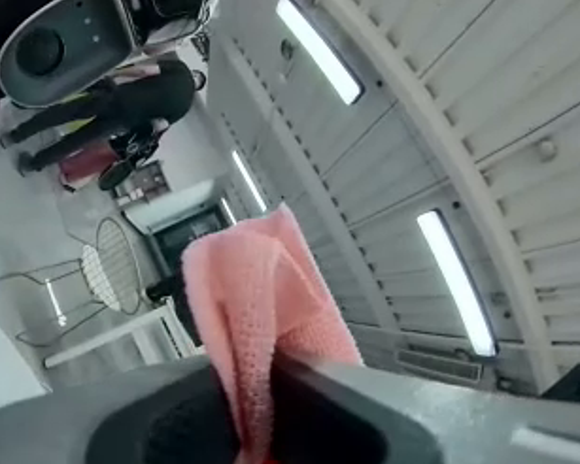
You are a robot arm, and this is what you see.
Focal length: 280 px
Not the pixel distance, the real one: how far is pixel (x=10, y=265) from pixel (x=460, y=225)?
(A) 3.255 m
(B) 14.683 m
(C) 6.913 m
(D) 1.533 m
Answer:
A
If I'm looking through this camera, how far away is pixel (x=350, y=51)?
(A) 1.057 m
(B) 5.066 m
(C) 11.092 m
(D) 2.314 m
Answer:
D
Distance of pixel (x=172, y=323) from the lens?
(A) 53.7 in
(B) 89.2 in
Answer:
A
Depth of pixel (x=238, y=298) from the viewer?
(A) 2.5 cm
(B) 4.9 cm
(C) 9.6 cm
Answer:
C
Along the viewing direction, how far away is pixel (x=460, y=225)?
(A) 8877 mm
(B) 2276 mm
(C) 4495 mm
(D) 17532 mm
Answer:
B
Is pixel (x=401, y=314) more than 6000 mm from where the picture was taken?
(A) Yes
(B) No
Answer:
B
